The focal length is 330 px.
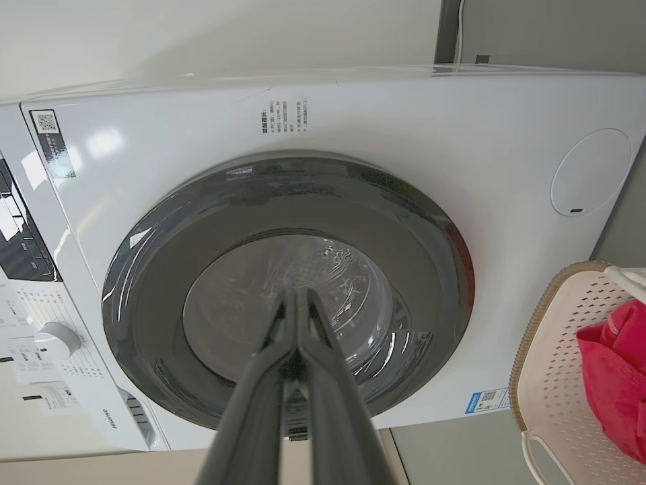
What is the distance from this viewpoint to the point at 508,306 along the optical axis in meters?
0.542

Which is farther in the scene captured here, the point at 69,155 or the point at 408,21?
the point at 408,21

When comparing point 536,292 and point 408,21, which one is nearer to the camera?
point 536,292

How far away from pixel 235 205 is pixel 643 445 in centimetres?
53.8

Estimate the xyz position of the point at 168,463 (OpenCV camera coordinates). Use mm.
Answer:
(-708, 1011, 1369)

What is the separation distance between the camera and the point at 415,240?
0.402m

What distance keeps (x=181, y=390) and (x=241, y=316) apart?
0.146 m

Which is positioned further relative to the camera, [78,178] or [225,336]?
[225,336]

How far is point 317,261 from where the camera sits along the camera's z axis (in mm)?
478

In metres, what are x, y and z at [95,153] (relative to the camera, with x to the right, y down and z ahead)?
(-0.249, -0.098, 0.345)

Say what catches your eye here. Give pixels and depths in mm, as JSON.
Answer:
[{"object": "basket", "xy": [550, 376], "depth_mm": 502}]

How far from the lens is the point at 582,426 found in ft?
1.574

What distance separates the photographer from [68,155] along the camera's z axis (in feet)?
1.126

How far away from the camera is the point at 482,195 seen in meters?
0.444

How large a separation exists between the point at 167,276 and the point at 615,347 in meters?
0.568

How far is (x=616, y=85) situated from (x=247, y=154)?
436 mm

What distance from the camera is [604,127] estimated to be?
0.435m

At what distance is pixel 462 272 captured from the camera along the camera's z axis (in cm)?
43.5
